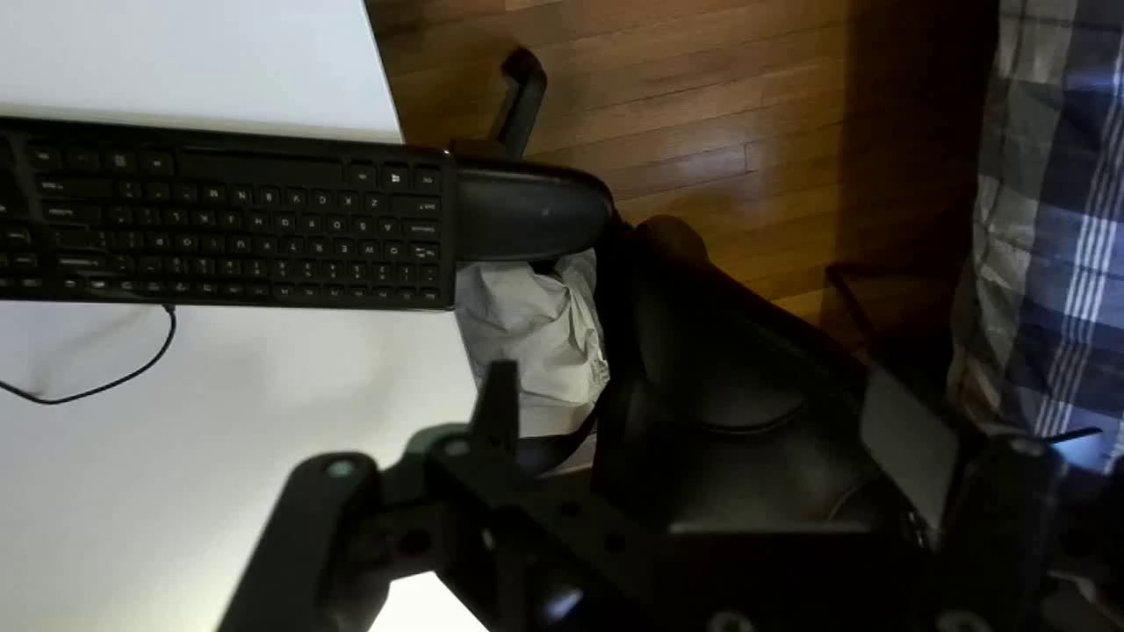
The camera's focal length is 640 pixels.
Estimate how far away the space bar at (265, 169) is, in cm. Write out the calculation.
True size: about 11.2 cm
Edges: (180, 165), (342, 173)
Size in pixels = sqrt((342 - 180)^2 + (173 - 165)^2) = 162 px
Depth = focal length * true size / size in pixels = 640 * 11.2 / 162 = 44.2 cm
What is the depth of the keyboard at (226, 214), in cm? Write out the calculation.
True size: about 13.4 cm
Edges: (224, 305), (228, 134)
Size in pixels = sqrt((228 - 224)^2 + (305 - 134)^2) = 171 px
Depth = focal length * true size / size in pixels = 640 * 13.4 / 171 = 50.2 cm
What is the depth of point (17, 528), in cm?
61.9
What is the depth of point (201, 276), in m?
0.503
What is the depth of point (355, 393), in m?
0.595
